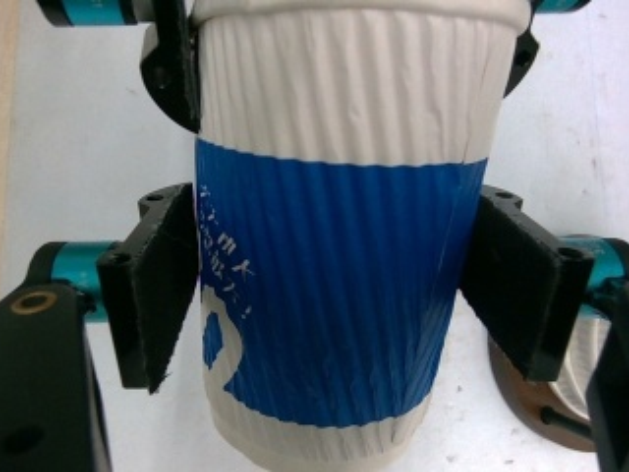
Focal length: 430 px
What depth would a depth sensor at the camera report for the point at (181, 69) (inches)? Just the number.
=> 2.9
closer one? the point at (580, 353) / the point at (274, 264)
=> point at (274, 264)
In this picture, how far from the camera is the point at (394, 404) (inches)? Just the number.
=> 3.1
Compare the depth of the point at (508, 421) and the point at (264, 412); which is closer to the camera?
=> point at (264, 412)
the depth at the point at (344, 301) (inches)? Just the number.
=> 2.7
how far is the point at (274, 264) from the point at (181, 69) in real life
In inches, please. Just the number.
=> 1.5
